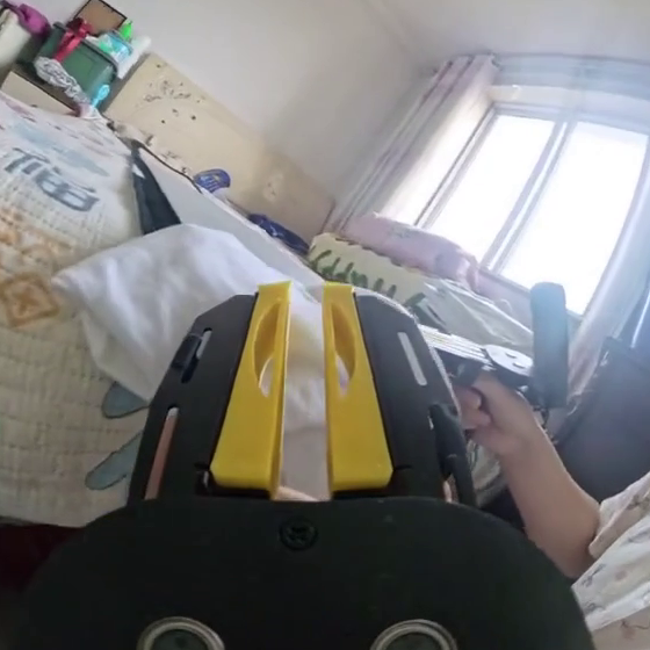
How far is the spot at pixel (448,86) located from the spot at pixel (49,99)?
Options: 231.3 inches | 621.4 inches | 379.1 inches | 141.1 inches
141.1 inches

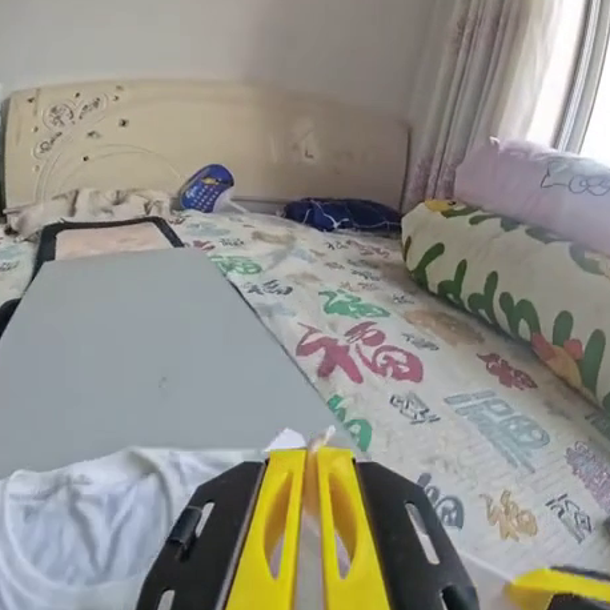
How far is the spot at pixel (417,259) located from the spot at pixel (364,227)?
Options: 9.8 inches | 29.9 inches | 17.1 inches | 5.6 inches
29.9 inches

